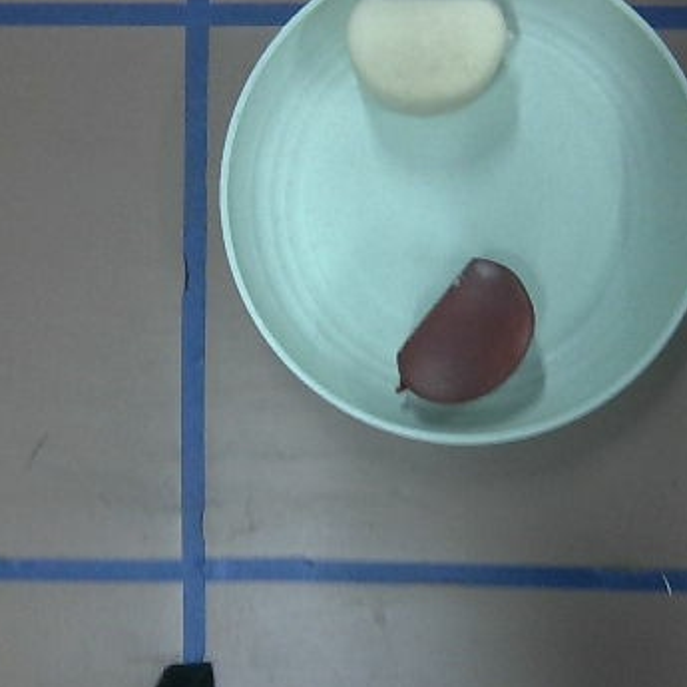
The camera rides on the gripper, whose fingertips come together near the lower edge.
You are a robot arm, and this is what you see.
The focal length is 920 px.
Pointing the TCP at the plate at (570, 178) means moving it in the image up.
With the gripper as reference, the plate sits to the right.
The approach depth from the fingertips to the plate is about 245 millimeters.
